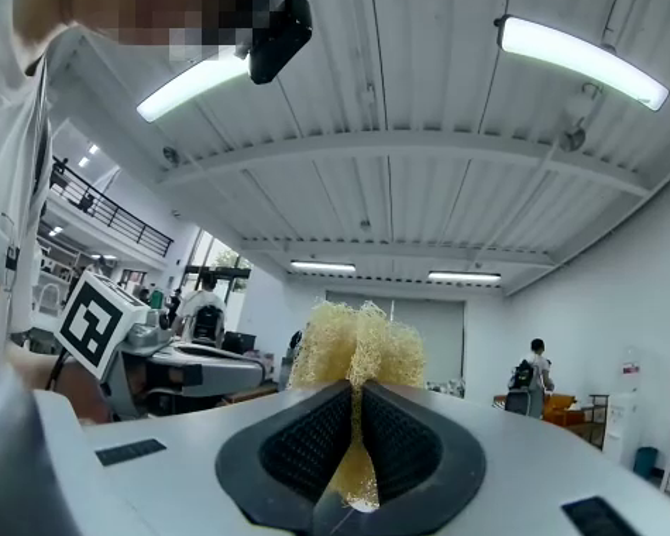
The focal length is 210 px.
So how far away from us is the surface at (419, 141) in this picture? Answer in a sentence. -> Relative to the camera, the surface at (419, 141) sits at a depth of 1.34 meters.
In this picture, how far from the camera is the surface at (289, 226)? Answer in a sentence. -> The depth at the surface at (289, 226) is 3.27 meters.
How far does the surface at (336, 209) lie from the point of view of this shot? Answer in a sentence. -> The surface at (336, 209) has a depth from the camera of 2.64 meters.
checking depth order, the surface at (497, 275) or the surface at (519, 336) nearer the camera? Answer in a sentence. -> Depth-wise, of the surface at (497, 275) and the surface at (519, 336), the nearer is the surface at (497, 275).
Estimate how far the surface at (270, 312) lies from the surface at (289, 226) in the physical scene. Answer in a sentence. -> The 3D distance between the surface at (289, 226) and the surface at (270, 312) comes to 2.67 meters.
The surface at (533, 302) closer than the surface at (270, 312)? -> yes
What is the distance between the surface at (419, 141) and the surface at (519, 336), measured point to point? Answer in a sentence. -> The vector from the surface at (419, 141) to the surface at (519, 336) has a length of 4.27 meters.
